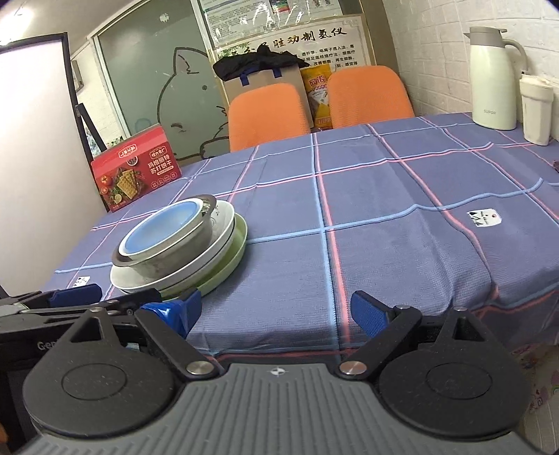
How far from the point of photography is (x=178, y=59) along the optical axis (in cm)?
133.7

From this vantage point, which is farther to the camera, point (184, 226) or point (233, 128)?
point (233, 128)

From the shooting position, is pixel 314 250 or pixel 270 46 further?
pixel 270 46

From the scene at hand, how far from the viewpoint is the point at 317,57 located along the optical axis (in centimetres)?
125.4

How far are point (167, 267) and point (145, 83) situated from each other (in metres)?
1.786

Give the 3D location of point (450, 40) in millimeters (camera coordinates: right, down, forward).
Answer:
(604, -659, 582)

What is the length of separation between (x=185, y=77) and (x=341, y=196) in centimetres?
158.0

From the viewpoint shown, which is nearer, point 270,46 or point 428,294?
point 428,294

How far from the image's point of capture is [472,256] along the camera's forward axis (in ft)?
0.620

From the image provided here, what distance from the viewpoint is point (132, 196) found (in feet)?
2.036

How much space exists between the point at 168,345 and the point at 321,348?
0.479ft

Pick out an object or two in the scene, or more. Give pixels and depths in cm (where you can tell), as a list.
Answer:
- green plate [231, 259]: 27.0 cm
- white plate [210, 259]: 25.1 cm
- steel bowl [175, 257]: 24.3 cm
- red cracker box [136, 173]: 60.6 cm
- blue bowl [161, 231]: 31.9 cm
- white jug [493, 77]

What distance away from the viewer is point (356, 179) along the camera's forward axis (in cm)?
37.4

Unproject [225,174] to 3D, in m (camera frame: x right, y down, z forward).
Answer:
(-0.116, -0.116, 0.552)

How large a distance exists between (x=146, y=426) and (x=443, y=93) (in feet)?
3.926

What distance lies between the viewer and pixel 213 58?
4.286ft

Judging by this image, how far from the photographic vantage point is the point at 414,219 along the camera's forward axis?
0.258 m

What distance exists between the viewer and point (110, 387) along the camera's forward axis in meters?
0.040
